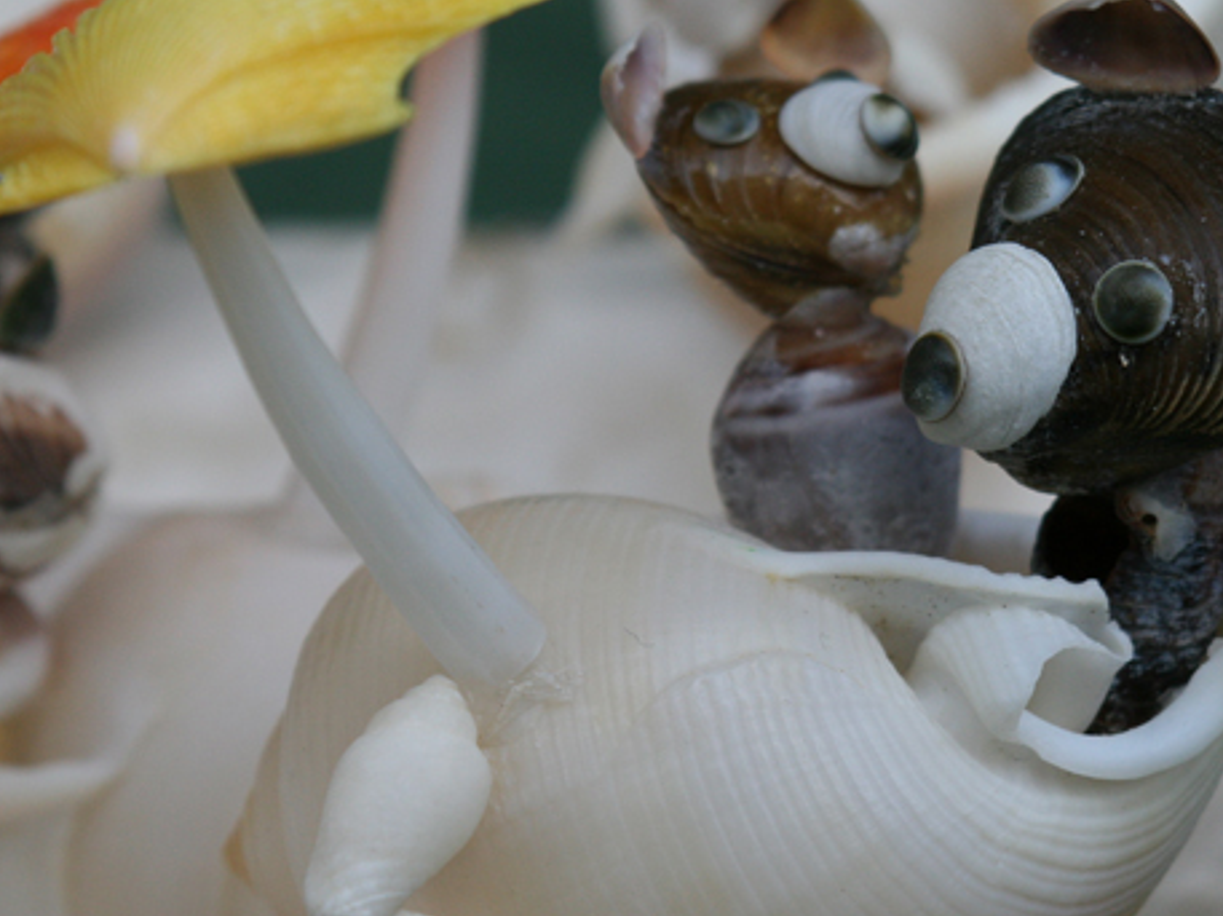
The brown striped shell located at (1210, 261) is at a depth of 5.0 inches.
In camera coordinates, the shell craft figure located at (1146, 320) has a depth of 4.9 inches.
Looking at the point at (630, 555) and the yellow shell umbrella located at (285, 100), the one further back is the point at (630, 555).
